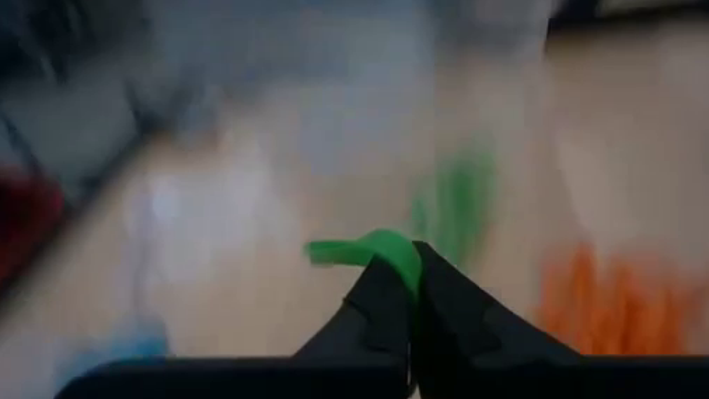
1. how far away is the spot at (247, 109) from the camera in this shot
58.3 cm
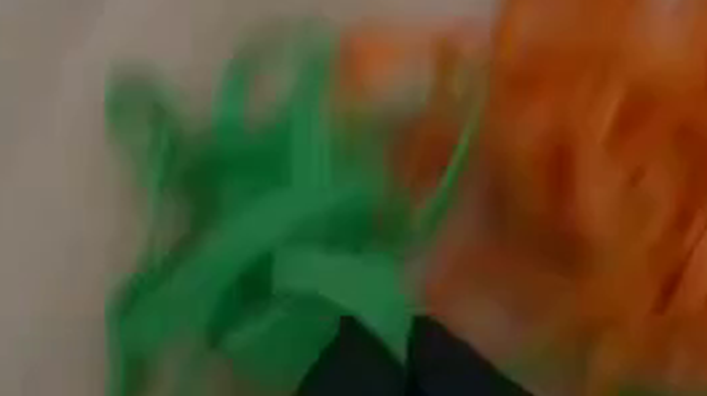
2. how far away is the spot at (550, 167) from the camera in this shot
16.3 cm
